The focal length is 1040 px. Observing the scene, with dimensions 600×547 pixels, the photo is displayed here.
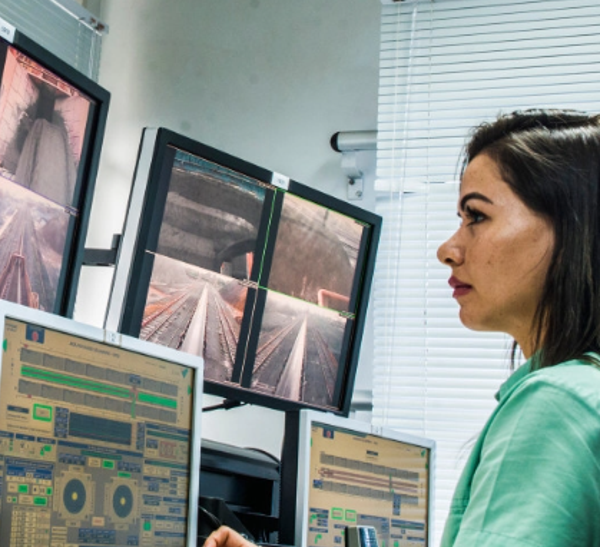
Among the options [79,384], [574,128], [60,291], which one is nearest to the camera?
[574,128]

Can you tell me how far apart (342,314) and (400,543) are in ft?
1.76

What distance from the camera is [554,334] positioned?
1092 millimetres

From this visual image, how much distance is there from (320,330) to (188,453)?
0.77m

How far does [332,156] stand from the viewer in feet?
11.0

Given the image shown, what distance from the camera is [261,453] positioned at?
252 cm

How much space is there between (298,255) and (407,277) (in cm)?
84

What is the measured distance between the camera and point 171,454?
1.63 m

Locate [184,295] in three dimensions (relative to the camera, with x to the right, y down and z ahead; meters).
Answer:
(-0.23, 0.04, 2.09)

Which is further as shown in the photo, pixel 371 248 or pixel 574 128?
pixel 371 248

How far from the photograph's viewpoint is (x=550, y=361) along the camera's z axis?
3.54 ft

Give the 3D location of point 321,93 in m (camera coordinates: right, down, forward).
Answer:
(0.07, -0.58, 3.40)

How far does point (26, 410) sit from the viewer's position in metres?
1.35

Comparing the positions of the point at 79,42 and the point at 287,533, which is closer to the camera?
the point at 287,533

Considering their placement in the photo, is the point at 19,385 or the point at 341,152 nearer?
the point at 19,385

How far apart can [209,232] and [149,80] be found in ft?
5.32

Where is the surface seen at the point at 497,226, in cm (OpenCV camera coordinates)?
(22, -5, 118)

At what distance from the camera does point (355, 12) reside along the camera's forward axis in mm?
3413

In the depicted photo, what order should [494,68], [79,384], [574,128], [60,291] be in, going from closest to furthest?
[574,128] → [79,384] → [60,291] → [494,68]

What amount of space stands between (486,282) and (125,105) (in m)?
2.66

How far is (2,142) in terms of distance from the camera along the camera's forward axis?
177cm

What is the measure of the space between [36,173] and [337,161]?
1610mm

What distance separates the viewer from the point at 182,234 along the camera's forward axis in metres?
2.10
